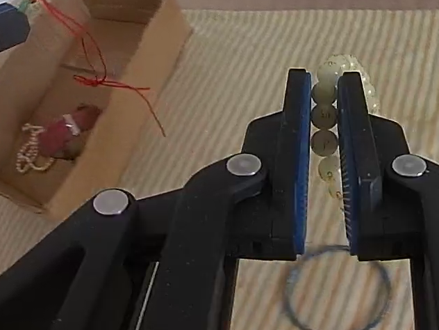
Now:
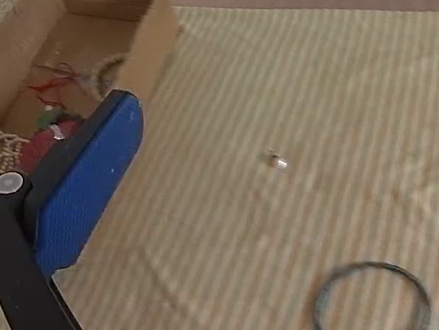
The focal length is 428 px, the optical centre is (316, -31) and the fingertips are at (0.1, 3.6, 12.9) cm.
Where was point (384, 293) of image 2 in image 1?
[350, 275]
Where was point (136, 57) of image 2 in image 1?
[142, 55]
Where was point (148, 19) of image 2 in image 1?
[155, 21]
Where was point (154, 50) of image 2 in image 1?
[162, 50]
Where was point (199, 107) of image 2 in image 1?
[201, 101]
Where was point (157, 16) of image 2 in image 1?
[164, 19]
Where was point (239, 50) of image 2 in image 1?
[240, 49]
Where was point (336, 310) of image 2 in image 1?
[305, 288]
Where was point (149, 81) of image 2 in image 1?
[159, 79]
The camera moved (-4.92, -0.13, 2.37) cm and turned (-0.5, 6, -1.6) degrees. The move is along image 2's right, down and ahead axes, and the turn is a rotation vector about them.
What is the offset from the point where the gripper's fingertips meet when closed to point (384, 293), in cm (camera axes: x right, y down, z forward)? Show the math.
In image 1: (350, 275)
Lens distortion: too large to triangulate
Estimated depth ≈ 20.6 cm
Right of the camera ≈ 4.2 cm
Down from the camera ≈ 20.0 cm
From the fingertips = (right, down, depth) - fingertips = (4.2, 20.0, 20.6) - (0.1, 3.6, 12.9) = (4.1, 16.4, 7.7) cm
Between the fingers? no
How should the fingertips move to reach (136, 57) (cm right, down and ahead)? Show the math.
In image 1: (142, 55)
Lens distortion: noticeable, but triangulation still works here
With the camera's turn undone = (142, 55) rotated by (0.5, -6, 1.6) degrees = (85, 50)
Disparity in x = 85 - 136 = -51 px
Pixels from centre = 85 - 316 = -231 px
Depth = (focal length · move right - pixels from centre · move ahead) / disparity = (428 · (-4.92) - (-231) · 2.37) / (-51) = (-2105.76 - (-547.47)) / (-51) = -1558.29 / (-51) = 30.6 cm
Right of the camera ≈ -13.9 cm
Down from the camera ≈ 6.8 cm
From the fingertips = (right, down, depth) - fingertips = (-13.9, 6.8, 30.6) - (0.1, 3.6, 12.9) = (-14.0, 3.2, 17.7) cm
Between the fingers? no
